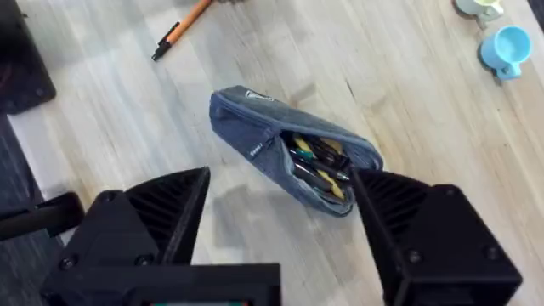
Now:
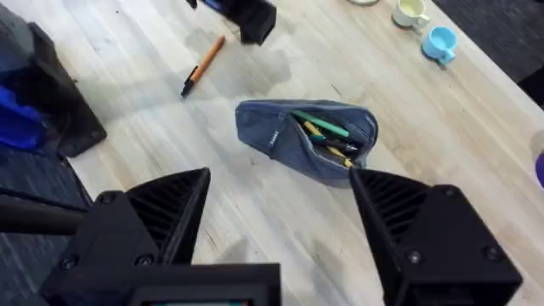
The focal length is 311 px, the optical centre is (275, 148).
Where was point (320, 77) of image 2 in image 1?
[333, 66]
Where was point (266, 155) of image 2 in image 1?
[241, 156]
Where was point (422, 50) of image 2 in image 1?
[478, 53]
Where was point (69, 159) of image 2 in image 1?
[10, 118]
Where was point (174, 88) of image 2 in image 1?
[145, 47]
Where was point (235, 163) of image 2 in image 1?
[202, 158]
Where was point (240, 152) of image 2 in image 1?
[211, 145]
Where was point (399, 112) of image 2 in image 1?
[421, 132]
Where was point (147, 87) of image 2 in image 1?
[112, 40]
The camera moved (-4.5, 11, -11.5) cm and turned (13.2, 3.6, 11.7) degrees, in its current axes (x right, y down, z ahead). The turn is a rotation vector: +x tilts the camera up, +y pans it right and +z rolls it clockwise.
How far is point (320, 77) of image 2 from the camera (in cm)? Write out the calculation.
Match in image 1: (333, 66)
Lens distortion: small
With the camera's turn undone = (333, 66) rotated by (-13.2, -3.6, -11.7) degrees = (301, 132)
Shift in y = 132 - 77 = 55 px
Pixels from centre = 132 - 148 = -16 px
Depth = (focal length · move down - pixels from centre · move ahead) / shift = (311 · 11 - (-16) · (-11.5)) / 55 = (3421 - 184) / 55 = 3237 / 55 = 58.9 cm
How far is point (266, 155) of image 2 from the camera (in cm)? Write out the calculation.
Match in image 1: (241, 156)
Lens distortion: small
With the camera's turn undone = (241, 156) rotated by (-13.2, -3.6, -11.7) degrees = (230, 239)
Shift in y = 239 - 155 = 84 px
Pixels from centre = 239 - 148 = 91 px
Depth = (focal length · move down - pixels from centre · move ahead) / shift = (311 · 11 - 91 · (-11.5)) / 84 = (3421 - (-1046.5)) / 84 = 4467.5 / 84 = 53.2 cm
